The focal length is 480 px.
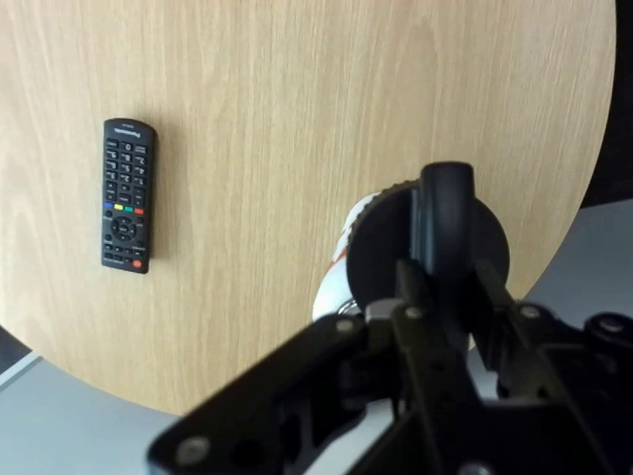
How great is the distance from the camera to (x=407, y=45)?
1.437 ft

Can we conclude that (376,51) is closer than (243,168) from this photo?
Yes

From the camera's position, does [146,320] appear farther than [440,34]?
Yes

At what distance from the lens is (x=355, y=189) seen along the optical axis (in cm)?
48.5

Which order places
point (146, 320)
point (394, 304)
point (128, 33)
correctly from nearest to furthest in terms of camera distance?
point (394, 304) → point (128, 33) → point (146, 320)

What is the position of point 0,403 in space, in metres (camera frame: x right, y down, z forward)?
(-0.560, 0.297, 0.910)

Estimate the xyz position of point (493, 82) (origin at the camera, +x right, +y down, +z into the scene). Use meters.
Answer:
(0.163, -0.143, 0.435)

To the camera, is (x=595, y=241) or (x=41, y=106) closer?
(x=41, y=106)

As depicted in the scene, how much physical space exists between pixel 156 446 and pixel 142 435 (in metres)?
0.703

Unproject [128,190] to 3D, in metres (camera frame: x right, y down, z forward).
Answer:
(-0.186, -0.046, 0.499)

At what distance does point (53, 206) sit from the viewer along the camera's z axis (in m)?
0.546

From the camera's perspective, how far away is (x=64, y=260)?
56.5 centimetres

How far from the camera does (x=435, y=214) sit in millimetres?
150

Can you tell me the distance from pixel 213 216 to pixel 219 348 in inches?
6.20

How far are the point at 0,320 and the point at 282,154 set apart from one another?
0.404 m

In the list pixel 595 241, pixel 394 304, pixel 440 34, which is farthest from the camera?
pixel 595 241

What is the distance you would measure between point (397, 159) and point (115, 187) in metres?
0.281

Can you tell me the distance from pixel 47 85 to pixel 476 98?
0.421 meters

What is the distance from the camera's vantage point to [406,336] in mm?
114

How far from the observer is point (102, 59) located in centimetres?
48.9

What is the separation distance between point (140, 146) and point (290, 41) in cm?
17.6

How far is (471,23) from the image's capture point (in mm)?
424

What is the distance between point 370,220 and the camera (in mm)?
190
